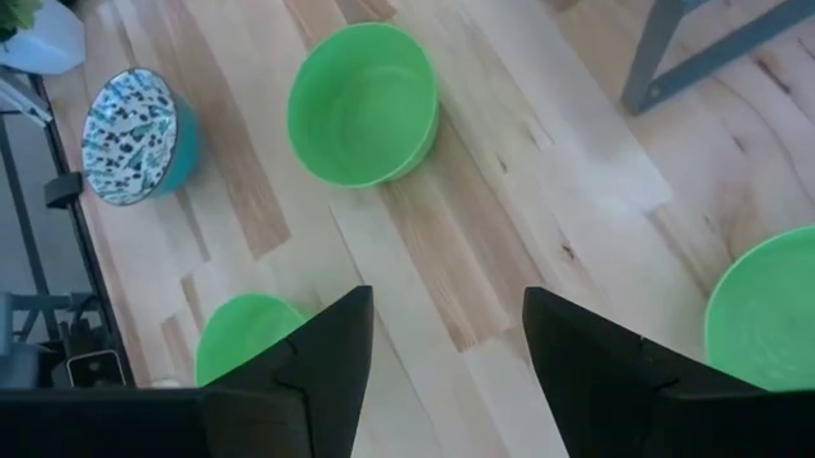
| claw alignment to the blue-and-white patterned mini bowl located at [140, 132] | left 278 millimeters, up 7 millimeters |
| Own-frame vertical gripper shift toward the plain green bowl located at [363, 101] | up |
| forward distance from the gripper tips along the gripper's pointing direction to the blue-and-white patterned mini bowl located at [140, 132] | 317 millimeters |
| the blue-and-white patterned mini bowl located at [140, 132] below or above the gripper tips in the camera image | above |
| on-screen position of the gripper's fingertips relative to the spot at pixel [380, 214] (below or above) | below |
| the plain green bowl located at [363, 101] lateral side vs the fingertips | left |
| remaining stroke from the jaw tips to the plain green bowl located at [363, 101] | 259 millimeters |
